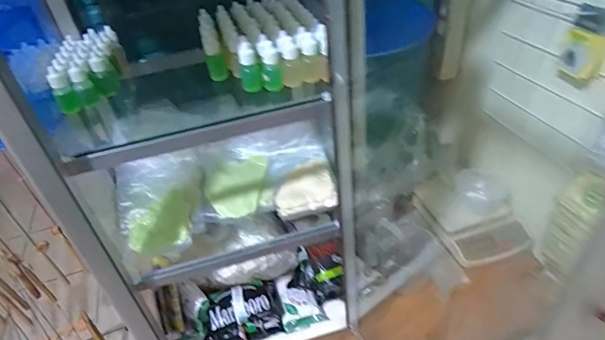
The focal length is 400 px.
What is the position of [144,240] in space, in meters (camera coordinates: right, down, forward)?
(-0.231, 0.103, 0.576)

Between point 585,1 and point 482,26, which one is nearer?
point 585,1

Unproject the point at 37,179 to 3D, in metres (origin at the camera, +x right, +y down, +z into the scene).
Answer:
(-0.752, 0.026, 1.107)

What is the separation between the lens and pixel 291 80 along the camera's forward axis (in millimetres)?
479

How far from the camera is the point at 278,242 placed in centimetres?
56.9

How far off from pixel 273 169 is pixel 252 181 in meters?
0.043

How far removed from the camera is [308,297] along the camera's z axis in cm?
70.5

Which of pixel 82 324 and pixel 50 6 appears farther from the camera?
pixel 82 324

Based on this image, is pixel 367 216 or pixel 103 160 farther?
pixel 367 216

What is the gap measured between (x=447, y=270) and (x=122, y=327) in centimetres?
141.4

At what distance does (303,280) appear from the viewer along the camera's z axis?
699mm

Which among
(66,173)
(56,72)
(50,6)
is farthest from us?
(50,6)

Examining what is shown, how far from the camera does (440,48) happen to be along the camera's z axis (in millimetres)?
832

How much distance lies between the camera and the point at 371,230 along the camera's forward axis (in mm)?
766

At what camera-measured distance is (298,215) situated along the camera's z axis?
60.4 cm

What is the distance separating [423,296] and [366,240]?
141 mm

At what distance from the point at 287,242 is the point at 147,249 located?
20.1 centimetres

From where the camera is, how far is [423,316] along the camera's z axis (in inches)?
28.36

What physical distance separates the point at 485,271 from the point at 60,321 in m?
1.439

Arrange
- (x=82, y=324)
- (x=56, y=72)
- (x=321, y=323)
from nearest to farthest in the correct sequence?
(x=56, y=72) < (x=321, y=323) < (x=82, y=324)

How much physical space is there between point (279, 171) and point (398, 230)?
10.76 inches

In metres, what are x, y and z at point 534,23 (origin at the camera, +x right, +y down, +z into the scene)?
(0.389, -0.245, 0.677)

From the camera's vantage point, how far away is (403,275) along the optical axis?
75.6cm
